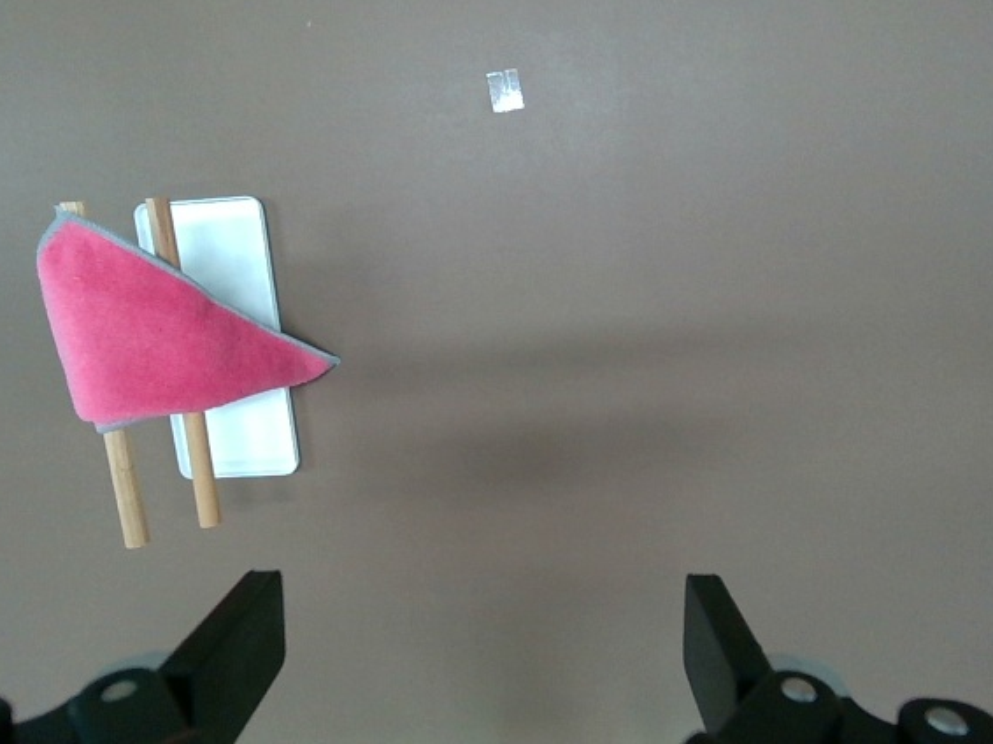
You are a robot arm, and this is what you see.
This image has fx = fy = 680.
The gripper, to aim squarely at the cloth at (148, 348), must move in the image up.
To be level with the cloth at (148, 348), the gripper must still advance 0.29 m.
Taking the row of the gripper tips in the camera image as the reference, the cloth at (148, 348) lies above it.
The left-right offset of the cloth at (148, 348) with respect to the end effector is 0.25 m left.
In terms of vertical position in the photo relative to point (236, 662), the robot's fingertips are further up.
